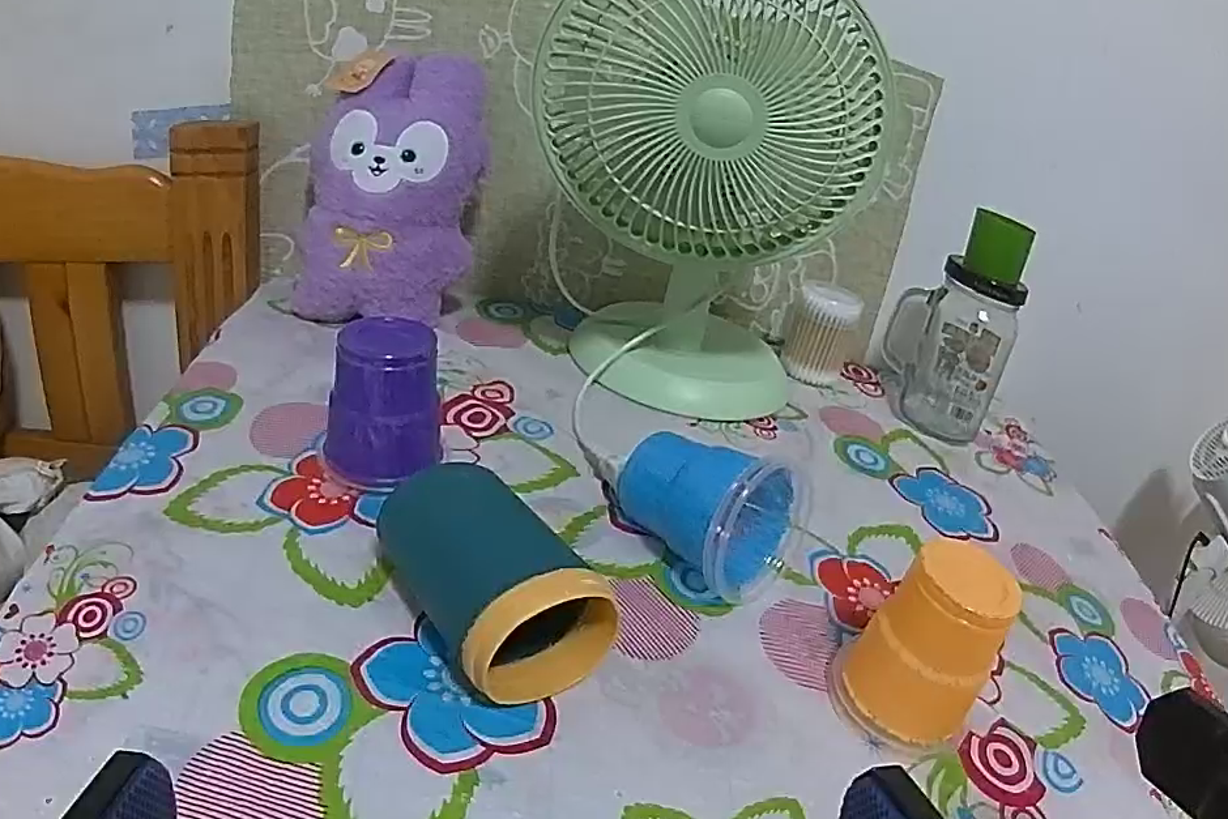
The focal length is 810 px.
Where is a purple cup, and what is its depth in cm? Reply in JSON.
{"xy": [387, 404], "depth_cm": 40.6}
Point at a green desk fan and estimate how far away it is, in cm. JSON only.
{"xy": [713, 85], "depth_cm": 38.3}
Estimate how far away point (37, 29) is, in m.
0.526
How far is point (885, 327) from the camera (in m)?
0.672
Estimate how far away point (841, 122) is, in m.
0.393
